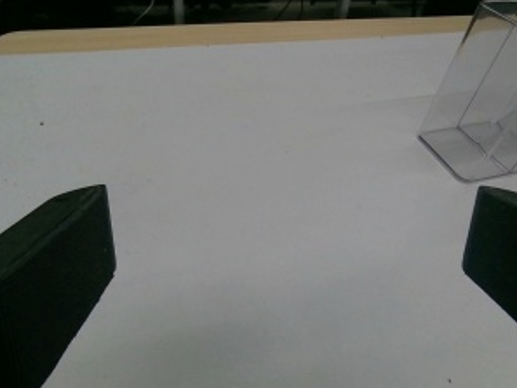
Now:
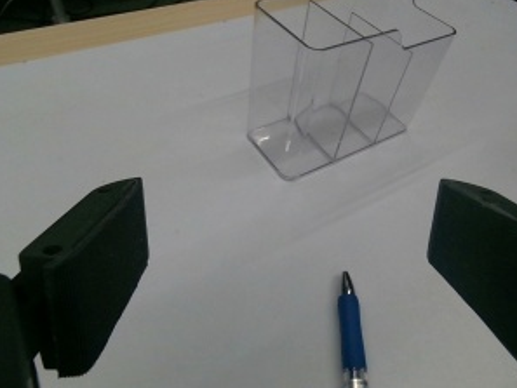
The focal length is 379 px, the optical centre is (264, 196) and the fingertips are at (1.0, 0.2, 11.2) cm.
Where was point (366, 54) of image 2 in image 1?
out of view
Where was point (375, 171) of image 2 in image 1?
out of view
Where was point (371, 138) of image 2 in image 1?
out of view
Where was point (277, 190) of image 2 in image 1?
[452, 189]
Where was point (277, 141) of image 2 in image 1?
[451, 146]
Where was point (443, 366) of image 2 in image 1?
out of view
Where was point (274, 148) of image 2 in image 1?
[448, 151]
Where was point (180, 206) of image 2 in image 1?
[357, 187]
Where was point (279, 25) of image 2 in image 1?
out of view
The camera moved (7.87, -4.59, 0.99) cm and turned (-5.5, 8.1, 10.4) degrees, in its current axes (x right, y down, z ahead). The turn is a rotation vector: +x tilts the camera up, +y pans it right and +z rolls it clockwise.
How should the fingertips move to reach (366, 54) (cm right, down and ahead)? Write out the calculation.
In image 1: out of view, so can't triangulate
Depth ≈ 21.3 cm
Right of the camera = (x - centre x) * depth / focal length = (366 - 264) * 21.3 / 379 = 5.7 cm
Down from the camera = (y - centre y) * depth / focal length = (54 - 196) * 21.3 / 379 = -8.0 cm
From the fingertips = (right, down, depth) - fingertips = (5.7, -8.0, 21.3) - (1.0, 0.2, 11.2) = (4.7, -8.2, 10.1) cm
Between the fingers? no
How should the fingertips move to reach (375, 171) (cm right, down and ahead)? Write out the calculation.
In image 1: out of view, so can't triangulate
Depth ≈ 28.3 cm
Right of the camera = (x - centre x) * depth / focal length = (375 - 264) * 28.3 / 379 = 8.3 cm
Down from the camera = (y - centre y) * depth / focal length = (171 - 196) * 28.3 / 379 = -1.9 cm
From the fingertips = (right, down, depth) - fingertips = (8.3, -1.9, 28.3) - (1.0, 0.2, 11.2) = (7.3, -2.1, 17.1) cm
Between the fingers? no
